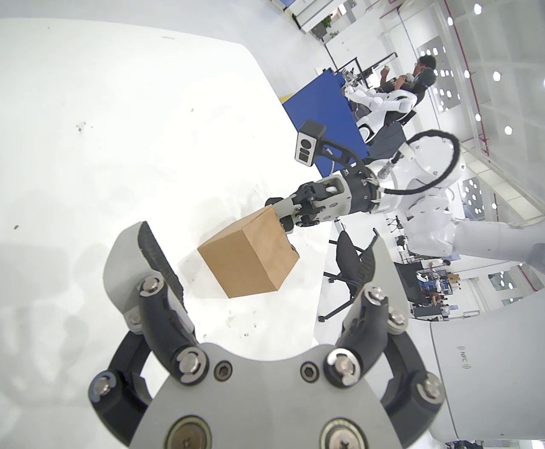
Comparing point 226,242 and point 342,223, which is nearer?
point 226,242

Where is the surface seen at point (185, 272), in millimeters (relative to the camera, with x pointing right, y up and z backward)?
(-91, -49, -231)

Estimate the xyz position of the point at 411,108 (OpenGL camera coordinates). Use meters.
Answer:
(1.455, 1.211, -1.939)

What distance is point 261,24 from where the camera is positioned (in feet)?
10.354

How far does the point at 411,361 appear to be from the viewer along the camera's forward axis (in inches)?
2.59

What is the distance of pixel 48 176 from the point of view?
0.158 meters

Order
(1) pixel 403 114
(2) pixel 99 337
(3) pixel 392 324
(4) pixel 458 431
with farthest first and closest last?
(1) pixel 403 114 → (4) pixel 458 431 → (2) pixel 99 337 → (3) pixel 392 324

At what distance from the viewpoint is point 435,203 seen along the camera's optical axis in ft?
0.927

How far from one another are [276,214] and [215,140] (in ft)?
0.591

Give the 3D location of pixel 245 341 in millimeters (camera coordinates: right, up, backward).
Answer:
(-26, -148, -269)

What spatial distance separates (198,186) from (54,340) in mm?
215

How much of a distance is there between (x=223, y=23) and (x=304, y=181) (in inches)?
107.43

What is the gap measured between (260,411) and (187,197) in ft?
0.837

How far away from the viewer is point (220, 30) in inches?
80.26

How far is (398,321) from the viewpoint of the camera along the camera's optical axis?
74mm

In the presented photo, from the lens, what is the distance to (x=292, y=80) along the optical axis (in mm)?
3467

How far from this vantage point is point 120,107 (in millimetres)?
228

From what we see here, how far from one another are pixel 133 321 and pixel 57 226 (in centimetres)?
14.8

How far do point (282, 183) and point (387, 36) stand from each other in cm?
763.3

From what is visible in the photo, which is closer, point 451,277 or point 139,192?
point 139,192

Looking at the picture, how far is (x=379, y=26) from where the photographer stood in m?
5.038

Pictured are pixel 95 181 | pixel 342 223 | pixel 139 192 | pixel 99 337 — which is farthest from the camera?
pixel 342 223

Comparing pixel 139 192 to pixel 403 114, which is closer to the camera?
pixel 139 192
